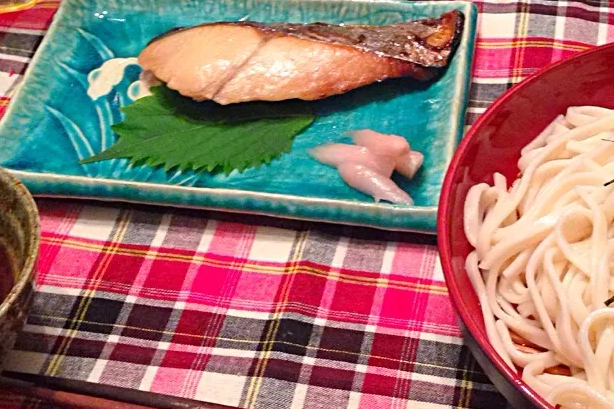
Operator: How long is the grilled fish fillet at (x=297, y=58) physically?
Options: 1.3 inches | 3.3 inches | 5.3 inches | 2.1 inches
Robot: 5.3 inches
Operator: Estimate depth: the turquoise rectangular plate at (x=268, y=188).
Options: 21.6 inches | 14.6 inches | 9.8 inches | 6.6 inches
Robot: 21.6 inches
